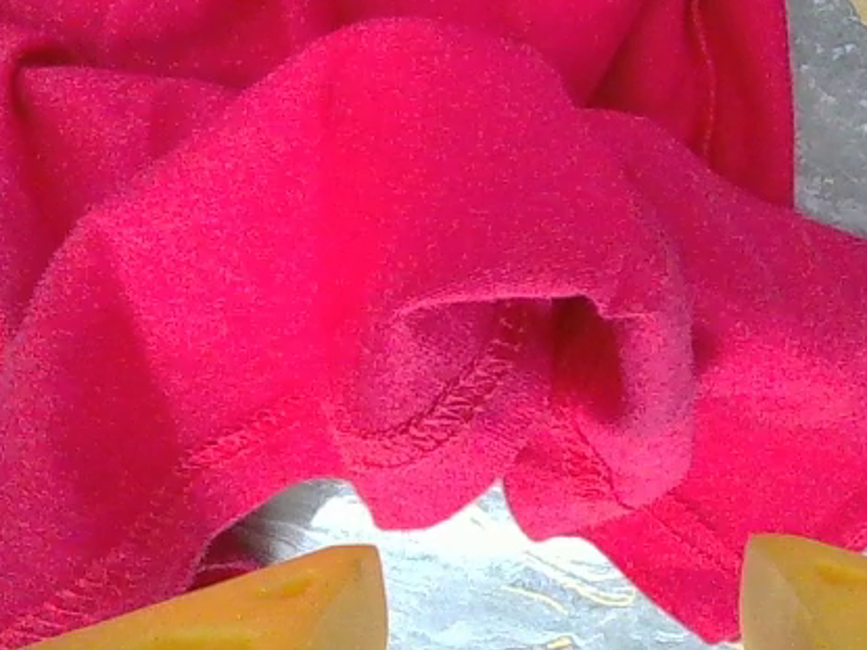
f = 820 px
Still short of the red cloth at (339, 113) after the jaws advance 3 centimetres straight ahead? (yes/no)
Answer:
Yes.
Which side would I find the red cloth at (339, 113) on relative to my fingers, left or right?
Answer:
Left.
Estimate the vertical offset, in the end effector's frame, from the end-effector axis to the red cloth at (339, 113). (Unit: centimeters) No need to be exact. Don't use digits.
Answer:
Up four centimetres.
